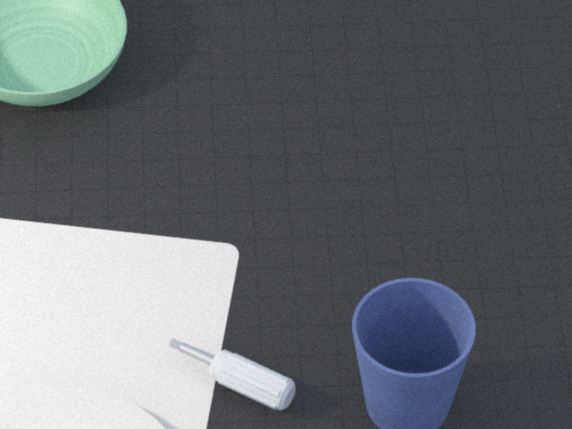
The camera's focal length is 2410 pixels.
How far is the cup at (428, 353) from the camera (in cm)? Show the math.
Actual size ~ 8.2 cm
Edge pixels: (357, 353), (468, 353)
Apparent size = 468 - 357 = 111 px
Distance from the camera = focal length * actual size / apparent size = 2410 * 8.2 / 111 = 178.0 cm
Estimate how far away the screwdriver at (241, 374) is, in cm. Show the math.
Actual size ~ 10.7 cm
Edge pixels: (169, 341), (292, 398)
Apparent size = sqrt((292 - 169)**2 + (398 - 341)**2) = 136 px
Distance from the camera = focal length * actual size / apparent size = 2410 * 10.7 / 136 = 189.6 cm
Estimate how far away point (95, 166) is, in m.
2.001
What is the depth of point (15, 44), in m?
2.083
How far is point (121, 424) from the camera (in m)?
1.822
